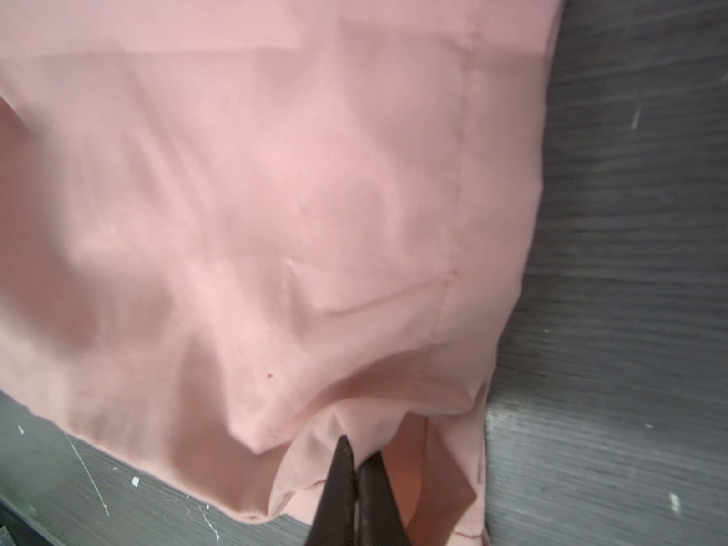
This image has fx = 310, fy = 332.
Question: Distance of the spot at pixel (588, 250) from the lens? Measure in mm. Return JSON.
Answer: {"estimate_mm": 89}

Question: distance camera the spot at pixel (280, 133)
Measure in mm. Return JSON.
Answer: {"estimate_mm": 89}

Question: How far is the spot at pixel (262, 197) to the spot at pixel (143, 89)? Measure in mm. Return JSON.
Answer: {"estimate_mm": 57}

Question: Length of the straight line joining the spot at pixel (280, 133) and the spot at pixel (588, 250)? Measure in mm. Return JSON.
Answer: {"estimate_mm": 95}

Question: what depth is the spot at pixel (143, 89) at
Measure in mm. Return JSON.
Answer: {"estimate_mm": 104}

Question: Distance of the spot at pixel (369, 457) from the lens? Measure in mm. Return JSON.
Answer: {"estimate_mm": 80}

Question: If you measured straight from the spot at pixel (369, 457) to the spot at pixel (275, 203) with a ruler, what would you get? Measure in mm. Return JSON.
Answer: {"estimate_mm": 73}

